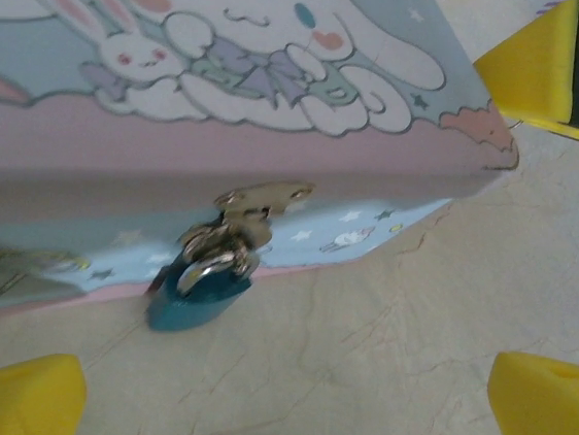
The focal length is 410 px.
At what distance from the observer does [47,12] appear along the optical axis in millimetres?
63

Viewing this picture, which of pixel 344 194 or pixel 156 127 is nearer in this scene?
pixel 156 127

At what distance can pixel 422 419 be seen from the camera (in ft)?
0.497

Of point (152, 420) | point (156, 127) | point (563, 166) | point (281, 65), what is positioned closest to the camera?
point (156, 127)

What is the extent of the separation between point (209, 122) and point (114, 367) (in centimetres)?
7.9

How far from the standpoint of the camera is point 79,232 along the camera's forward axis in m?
0.073

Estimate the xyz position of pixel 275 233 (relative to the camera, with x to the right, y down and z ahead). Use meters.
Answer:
(-0.004, 0.004, 0.107)

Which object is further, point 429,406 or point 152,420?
point 429,406

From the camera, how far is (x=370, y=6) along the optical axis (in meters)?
0.118

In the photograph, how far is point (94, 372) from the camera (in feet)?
0.353

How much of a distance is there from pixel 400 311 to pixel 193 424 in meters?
0.096

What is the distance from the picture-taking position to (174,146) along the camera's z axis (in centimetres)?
6.4

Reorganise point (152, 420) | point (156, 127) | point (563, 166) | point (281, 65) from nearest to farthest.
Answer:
point (156, 127) → point (281, 65) → point (152, 420) → point (563, 166)

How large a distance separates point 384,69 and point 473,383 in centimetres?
13.9

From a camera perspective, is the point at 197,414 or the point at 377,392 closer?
the point at 197,414

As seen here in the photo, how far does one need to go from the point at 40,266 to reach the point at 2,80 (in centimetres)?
4.1

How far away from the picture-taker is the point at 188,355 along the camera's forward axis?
0.398ft

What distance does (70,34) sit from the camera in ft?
0.210

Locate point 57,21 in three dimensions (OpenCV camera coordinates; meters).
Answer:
(-0.037, -0.031, 0.064)

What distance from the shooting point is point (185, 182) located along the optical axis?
0.220 feet

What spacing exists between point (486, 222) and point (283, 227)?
17.6cm

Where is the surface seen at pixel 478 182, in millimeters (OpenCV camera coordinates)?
(53, -10, 114)
